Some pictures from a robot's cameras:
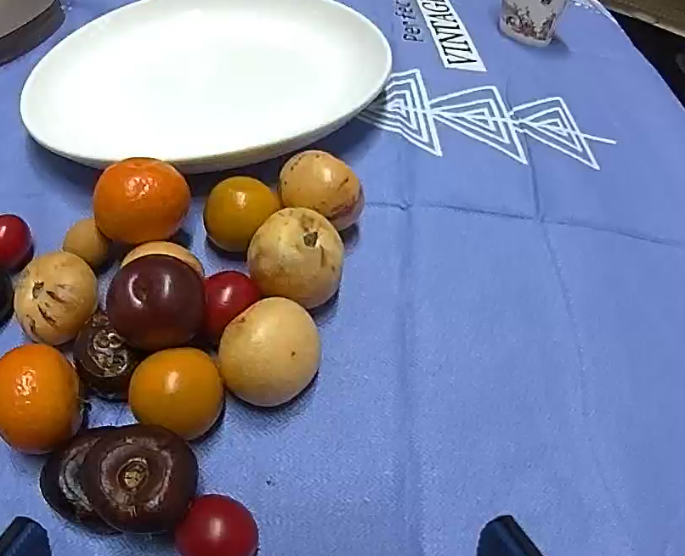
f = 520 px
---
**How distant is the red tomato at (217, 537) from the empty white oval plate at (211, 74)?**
325 mm

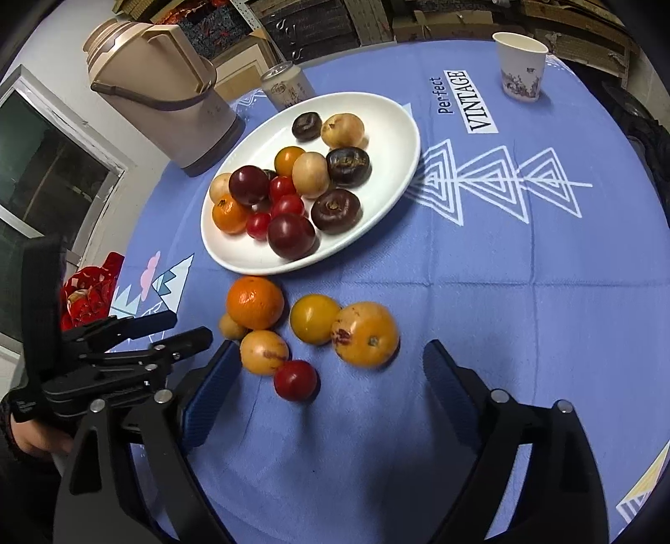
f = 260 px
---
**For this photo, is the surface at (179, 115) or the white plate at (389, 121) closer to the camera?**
the white plate at (389, 121)

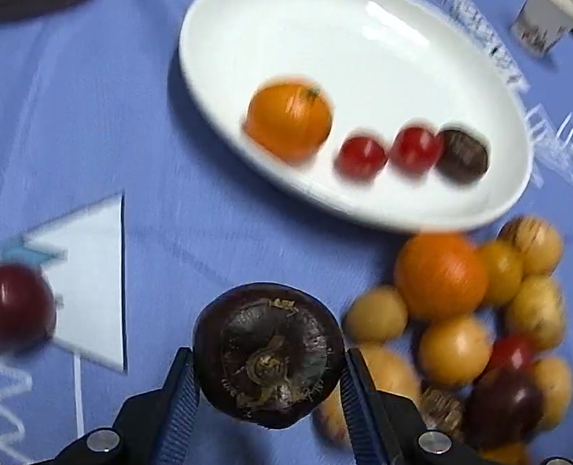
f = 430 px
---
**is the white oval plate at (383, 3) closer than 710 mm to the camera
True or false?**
true

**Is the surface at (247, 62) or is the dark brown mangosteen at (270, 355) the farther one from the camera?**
the surface at (247, 62)

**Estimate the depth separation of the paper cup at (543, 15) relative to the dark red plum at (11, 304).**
240 mm

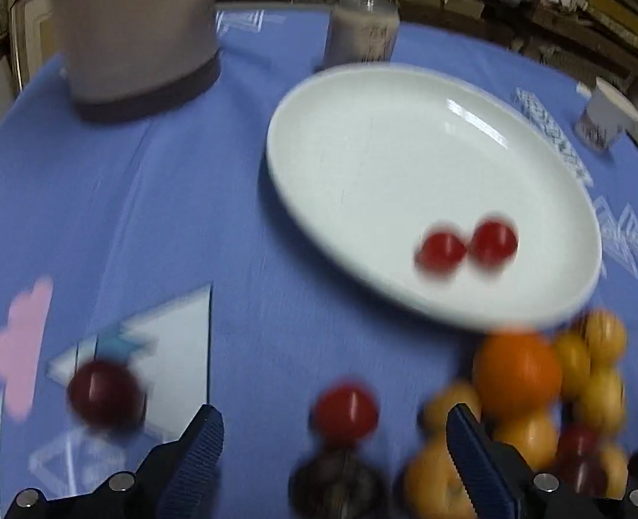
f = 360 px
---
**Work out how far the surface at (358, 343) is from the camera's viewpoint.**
190 mm

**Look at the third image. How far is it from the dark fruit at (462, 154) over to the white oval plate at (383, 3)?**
178 mm

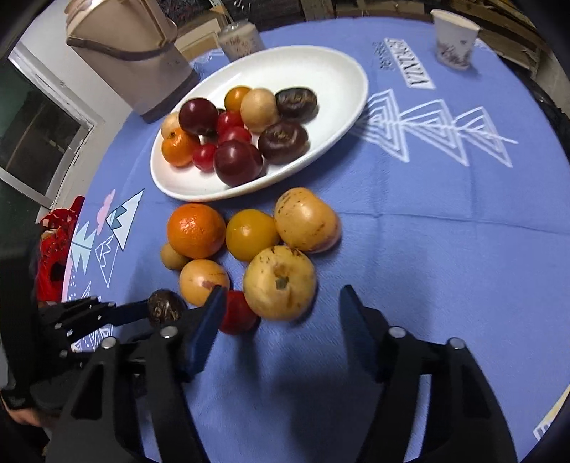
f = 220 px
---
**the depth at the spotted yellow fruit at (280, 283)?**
121 mm

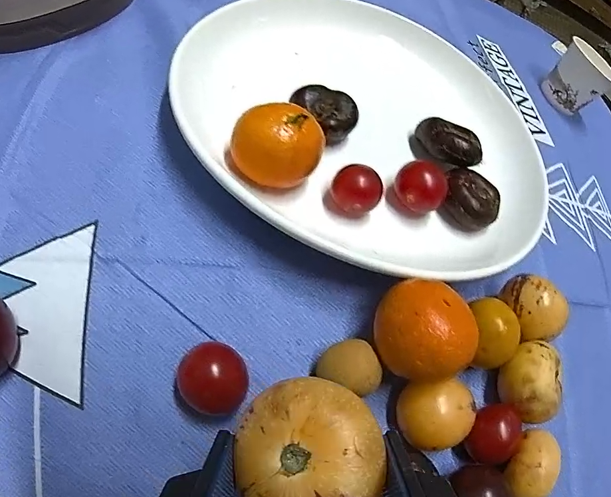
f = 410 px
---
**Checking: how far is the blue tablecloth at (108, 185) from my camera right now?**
206 mm

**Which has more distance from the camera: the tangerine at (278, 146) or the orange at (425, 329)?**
the tangerine

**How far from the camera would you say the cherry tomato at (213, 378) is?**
151 mm

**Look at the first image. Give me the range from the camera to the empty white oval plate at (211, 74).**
367 mm

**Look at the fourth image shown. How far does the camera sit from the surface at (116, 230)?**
215 mm

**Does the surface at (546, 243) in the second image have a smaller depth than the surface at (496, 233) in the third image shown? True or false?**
true

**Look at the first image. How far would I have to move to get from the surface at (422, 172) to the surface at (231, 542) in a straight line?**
239 mm

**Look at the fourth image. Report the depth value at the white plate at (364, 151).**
269 mm

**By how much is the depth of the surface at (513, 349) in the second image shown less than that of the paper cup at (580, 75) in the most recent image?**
217 mm

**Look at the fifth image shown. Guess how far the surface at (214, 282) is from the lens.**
150 mm

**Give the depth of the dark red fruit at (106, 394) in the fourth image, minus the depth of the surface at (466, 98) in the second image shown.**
-104 mm

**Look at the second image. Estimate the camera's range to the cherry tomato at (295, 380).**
170 mm

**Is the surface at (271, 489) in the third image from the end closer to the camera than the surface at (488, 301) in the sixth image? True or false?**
true

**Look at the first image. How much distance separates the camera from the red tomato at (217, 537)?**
162 mm

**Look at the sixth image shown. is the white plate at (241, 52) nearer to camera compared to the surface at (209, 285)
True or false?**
false

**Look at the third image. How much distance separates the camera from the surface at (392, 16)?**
347 mm

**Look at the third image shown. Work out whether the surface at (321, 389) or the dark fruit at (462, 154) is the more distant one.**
the dark fruit at (462, 154)

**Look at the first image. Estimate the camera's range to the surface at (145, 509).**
155 mm

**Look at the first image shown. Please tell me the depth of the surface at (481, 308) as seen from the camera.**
261 mm

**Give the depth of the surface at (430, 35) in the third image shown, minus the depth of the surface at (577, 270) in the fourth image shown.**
135 mm

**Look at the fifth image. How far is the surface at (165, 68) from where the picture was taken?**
274 mm

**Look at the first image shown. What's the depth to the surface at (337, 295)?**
258 mm

